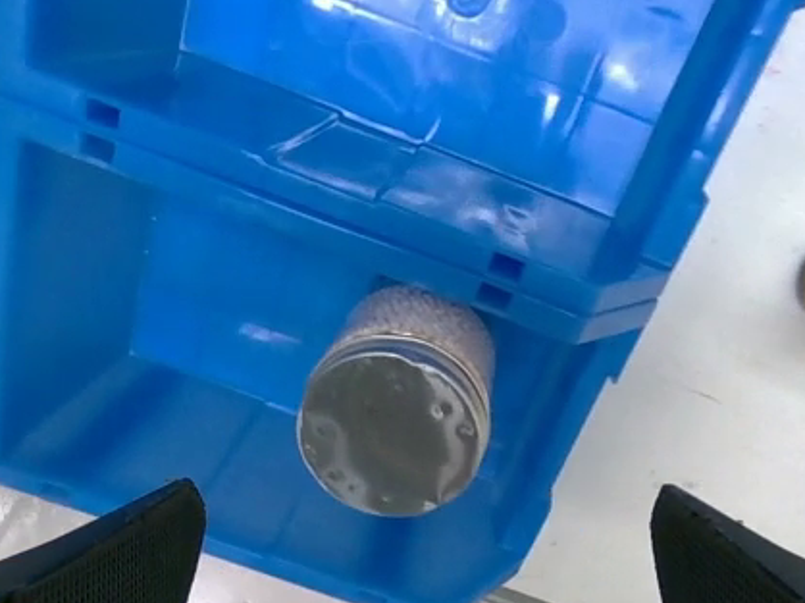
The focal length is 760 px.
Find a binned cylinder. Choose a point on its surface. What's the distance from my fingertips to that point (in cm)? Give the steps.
Where the fingertips would meet: at (424, 500), depth: about 14.9 cm
Binned cylinder: at (393, 413), depth: about 22.3 cm
Forward = object depth - fingertip depth = 22.3 - 14.9 = 7.4 cm
Right of the fingertips: about -1.2 cm
Down from the fingertips: about -1.7 cm
Total distance = sqrt(forward^2 + right^2 + down^2) = sqrt(7.4^2 + (-1.2)^2 + (-1.7)^2) = 7.7 cm
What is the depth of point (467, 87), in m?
0.319
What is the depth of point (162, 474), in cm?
32.5
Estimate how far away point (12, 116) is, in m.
0.235
